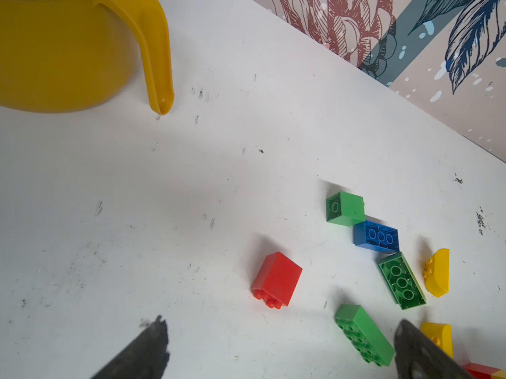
Are the gripper fingertips closer than 10 inches to the long green brick at (364, 334)? -> yes
